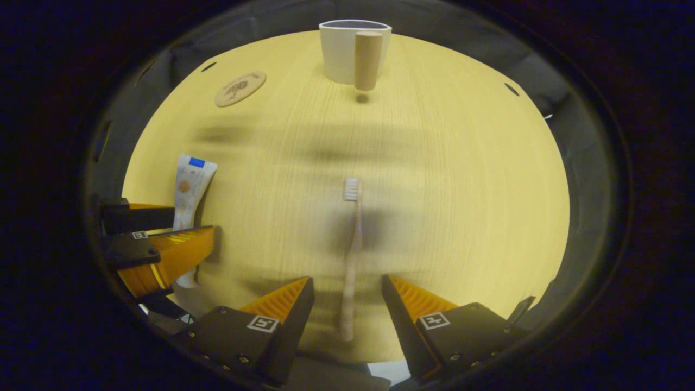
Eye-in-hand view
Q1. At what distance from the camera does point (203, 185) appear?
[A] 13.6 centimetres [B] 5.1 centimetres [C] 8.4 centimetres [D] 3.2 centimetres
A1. A

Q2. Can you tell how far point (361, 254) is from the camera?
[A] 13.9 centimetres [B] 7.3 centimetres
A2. A

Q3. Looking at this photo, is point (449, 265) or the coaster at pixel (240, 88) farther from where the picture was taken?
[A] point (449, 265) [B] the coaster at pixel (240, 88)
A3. B

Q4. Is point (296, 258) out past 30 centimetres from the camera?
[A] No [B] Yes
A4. A

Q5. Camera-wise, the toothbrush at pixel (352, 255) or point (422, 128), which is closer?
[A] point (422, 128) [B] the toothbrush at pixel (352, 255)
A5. B

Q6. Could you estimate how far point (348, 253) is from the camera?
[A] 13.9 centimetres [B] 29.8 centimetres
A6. A

